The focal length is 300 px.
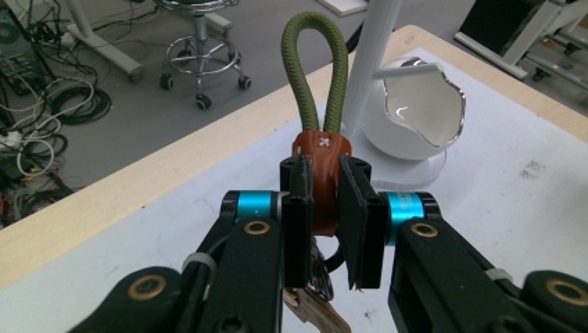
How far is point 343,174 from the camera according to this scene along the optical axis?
95 millimetres

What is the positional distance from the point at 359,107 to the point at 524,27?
6.875ft

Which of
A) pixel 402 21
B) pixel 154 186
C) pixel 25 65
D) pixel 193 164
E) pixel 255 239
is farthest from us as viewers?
pixel 402 21

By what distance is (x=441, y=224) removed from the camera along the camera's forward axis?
0.239 ft

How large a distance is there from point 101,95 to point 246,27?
887 millimetres

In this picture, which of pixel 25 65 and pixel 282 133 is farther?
pixel 25 65

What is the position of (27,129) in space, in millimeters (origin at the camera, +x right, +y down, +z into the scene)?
(-1020, -141, 1140)

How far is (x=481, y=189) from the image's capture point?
1.362ft

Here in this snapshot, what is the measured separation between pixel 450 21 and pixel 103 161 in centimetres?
226.7

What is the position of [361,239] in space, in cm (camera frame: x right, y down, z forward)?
(1.7, 1.9, 7.8)

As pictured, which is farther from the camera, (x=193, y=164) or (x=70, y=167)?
(x=70, y=167)

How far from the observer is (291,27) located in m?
0.133

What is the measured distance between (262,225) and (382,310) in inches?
11.19

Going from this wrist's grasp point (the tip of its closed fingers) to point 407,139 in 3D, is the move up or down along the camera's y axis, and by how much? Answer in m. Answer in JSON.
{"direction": "up", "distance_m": 0.039}

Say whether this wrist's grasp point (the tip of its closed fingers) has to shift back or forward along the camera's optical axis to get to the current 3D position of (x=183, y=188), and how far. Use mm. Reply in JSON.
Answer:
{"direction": "forward", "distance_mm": 249}

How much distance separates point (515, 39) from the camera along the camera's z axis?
1.789 m

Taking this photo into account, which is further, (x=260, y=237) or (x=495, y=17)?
(x=495, y=17)

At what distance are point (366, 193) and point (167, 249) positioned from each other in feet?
0.960

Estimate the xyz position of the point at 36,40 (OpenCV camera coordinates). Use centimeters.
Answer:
(-123.0, -60.0, 142.9)

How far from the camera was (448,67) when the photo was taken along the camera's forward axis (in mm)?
593

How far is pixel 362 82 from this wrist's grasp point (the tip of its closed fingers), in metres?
0.141

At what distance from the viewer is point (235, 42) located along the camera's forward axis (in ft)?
5.459

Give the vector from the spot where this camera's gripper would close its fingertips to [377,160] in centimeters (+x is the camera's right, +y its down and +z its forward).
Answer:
(10.3, -1.6, 29.1)

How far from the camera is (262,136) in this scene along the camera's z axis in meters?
0.447

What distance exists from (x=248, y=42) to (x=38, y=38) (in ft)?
3.358

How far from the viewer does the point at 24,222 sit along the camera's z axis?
1.098ft

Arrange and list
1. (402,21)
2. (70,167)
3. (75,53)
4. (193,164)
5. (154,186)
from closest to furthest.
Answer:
(154,186) → (193,164) → (70,167) → (75,53) → (402,21)
